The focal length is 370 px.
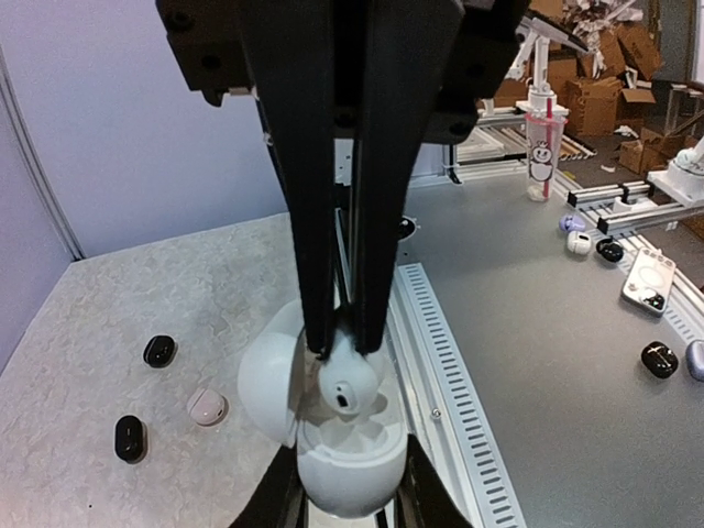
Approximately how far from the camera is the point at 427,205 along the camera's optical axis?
2.515 ft

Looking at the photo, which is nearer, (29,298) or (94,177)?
(29,298)

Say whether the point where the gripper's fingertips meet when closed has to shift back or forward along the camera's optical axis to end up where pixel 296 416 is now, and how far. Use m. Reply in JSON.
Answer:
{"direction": "back", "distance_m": 0.021}

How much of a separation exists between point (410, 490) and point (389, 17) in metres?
0.099

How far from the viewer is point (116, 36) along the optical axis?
596mm

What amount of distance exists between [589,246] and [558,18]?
370.5cm

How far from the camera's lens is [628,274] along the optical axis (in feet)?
1.646

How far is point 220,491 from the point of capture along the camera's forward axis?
33.7 centimetres

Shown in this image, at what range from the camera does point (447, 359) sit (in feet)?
1.466

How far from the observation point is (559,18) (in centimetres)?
282.0

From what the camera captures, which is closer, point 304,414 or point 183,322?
point 304,414

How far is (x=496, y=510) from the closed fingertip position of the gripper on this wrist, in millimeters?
303

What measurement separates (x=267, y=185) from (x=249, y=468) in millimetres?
631

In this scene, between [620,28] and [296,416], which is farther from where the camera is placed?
[620,28]

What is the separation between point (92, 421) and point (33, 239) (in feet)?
1.900

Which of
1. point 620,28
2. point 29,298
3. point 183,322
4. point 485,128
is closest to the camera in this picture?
point 183,322

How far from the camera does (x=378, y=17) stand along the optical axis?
6.4 cm

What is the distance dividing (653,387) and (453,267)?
1.178 feet

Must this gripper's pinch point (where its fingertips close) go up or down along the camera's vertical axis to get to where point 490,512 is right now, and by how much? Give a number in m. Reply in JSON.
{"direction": "down", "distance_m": 0.189}

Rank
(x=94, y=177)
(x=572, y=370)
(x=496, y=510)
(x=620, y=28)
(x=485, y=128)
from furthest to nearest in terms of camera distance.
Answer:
(x=620, y=28), (x=485, y=128), (x=94, y=177), (x=572, y=370), (x=496, y=510)

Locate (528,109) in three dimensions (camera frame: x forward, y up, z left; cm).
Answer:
(118.8, 54.5, -65.5)

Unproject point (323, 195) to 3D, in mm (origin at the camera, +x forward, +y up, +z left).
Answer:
(67, 11, 5)

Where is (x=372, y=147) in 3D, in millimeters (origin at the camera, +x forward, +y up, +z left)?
(64, 20, -4)

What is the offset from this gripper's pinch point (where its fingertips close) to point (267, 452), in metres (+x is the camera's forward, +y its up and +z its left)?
(0.282, -0.164, 0.091)

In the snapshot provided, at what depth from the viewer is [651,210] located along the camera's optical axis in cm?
60.8

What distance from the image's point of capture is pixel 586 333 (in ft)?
1.422
